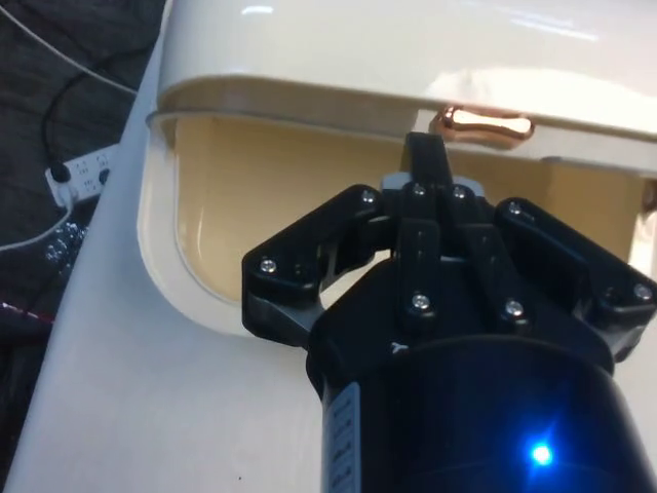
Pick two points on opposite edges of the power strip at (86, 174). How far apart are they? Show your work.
Real size ≈ 8.9 cm
Edge pixels: (80, 157), (94, 196)
Apparent size = √((94 − 80)² + (196 − 157)²) = 41 px
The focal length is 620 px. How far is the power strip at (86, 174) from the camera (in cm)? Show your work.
Distance = focal length × real size ÷ apparent size = 620 × 8.9 ÷ 41 = 134.6 cm
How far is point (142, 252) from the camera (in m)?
0.389
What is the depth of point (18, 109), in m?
1.350
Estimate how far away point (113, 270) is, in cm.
52.8
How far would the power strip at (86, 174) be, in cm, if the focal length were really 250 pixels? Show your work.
Distance = focal length × real size ÷ apparent size = 250 × 8.9 ÷ 41 = 54.3 cm
